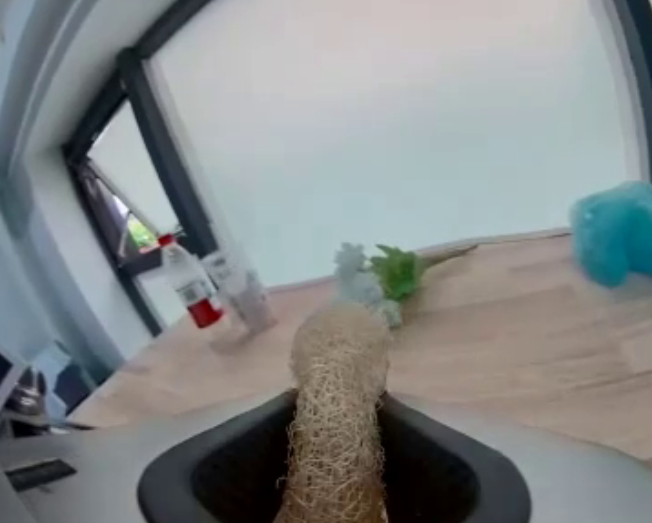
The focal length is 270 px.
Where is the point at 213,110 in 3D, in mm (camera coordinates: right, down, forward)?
(-428, -565, 915)

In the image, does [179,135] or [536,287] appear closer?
[536,287]

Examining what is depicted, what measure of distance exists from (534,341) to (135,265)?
1709 mm

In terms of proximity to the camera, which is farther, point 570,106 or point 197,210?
point 197,210

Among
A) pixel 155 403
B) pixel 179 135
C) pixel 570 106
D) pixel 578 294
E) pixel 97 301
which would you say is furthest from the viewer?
pixel 97 301

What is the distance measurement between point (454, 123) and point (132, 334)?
1944 mm

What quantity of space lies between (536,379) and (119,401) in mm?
637

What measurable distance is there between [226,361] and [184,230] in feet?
2.813

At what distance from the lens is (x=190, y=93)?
3.008 feet

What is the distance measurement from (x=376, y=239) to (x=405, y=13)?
2.328 ft

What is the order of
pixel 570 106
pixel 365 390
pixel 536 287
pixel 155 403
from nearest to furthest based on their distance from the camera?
pixel 365 390 → pixel 536 287 → pixel 155 403 → pixel 570 106

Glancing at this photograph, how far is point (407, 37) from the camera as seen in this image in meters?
0.614

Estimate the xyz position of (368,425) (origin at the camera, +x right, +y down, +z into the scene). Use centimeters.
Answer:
(1.5, 6.1, 9.2)

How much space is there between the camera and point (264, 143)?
904 mm

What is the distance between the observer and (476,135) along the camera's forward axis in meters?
0.672

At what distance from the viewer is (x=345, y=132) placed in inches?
31.46

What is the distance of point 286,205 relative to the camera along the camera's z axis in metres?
0.985

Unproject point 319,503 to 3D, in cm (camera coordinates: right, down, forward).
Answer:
(-0.3, 7.9, 7.3)

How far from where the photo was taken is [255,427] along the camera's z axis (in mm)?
77

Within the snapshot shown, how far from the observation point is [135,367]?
0.532 meters

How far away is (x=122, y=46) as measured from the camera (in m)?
0.779

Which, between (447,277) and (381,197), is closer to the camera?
(447,277)

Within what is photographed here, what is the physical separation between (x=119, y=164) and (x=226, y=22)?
1027 millimetres
